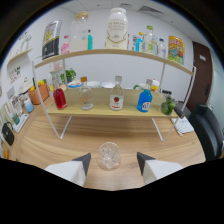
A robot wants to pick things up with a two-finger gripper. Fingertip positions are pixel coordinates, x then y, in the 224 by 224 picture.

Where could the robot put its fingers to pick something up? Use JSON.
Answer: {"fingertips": [[94, 157], [122, 157]]}

